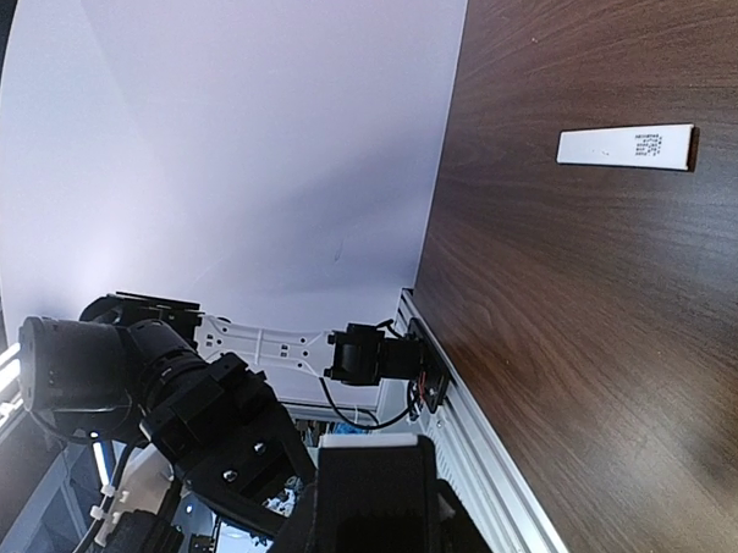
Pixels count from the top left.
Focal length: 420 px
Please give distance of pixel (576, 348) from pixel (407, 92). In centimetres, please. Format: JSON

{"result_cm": 57}

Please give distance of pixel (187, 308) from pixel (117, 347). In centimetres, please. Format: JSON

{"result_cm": 32}

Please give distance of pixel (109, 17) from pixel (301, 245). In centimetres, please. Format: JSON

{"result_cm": 61}

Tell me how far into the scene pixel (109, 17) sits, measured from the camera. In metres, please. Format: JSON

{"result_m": 0.59}

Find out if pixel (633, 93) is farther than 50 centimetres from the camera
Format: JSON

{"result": false}

